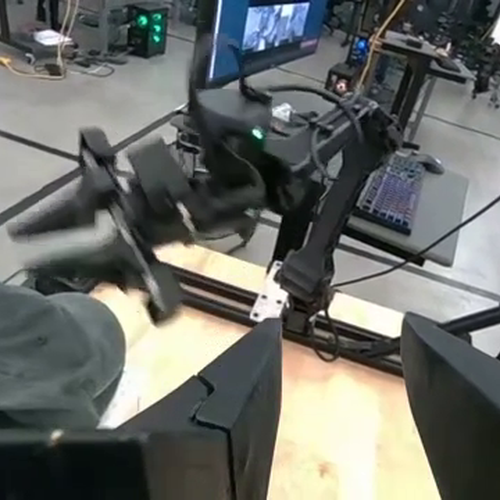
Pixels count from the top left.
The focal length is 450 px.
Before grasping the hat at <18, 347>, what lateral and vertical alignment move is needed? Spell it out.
Twenty-six centimetres to the left; sixteen centimetres down.
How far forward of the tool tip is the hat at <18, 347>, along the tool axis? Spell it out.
Twenty-five centimetres.
